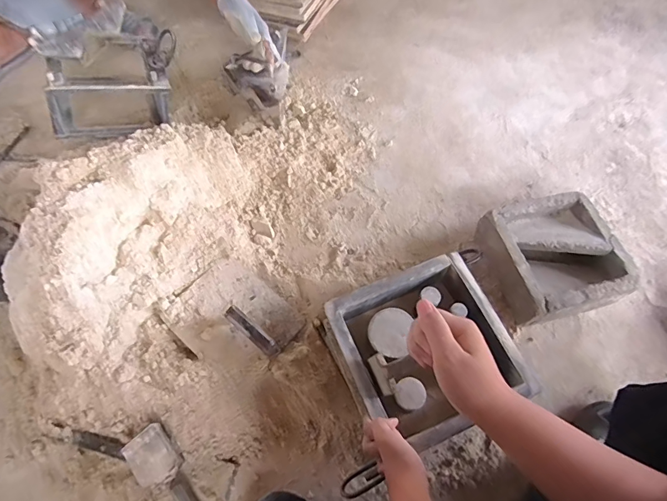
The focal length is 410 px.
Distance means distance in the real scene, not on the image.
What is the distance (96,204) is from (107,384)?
0.285m

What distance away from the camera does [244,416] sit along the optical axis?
654 mm

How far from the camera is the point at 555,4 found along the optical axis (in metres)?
1.110

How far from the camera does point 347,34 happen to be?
1078 millimetres

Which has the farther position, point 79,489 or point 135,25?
point 135,25

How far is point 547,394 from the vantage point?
687 mm

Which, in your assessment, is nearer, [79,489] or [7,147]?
[79,489]

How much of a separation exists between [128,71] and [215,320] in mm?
746

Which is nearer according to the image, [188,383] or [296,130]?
[188,383]

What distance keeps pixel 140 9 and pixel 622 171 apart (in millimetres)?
1335

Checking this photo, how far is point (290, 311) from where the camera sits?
729 millimetres

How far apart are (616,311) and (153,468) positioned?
826mm

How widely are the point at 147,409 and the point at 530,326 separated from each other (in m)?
0.670

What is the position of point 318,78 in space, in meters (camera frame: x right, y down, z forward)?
(-0.037, -0.432, 1.022)

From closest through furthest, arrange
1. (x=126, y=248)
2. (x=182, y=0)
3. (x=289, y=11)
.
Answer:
(x=126, y=248)
(x=289, y=11)
(x=182, y=0)

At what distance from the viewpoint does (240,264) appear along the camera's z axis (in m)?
0.763

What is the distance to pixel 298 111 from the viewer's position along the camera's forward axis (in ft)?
3.189

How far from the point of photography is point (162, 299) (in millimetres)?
704

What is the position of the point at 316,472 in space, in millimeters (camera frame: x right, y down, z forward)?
(-27, 349, 639)

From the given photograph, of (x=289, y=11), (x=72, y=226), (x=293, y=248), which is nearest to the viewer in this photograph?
(x=72, y=226)

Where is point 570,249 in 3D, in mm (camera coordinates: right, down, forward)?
(414, -2, 710)

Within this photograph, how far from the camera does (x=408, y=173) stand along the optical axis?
0.880m

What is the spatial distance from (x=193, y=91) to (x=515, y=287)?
870 millimetres
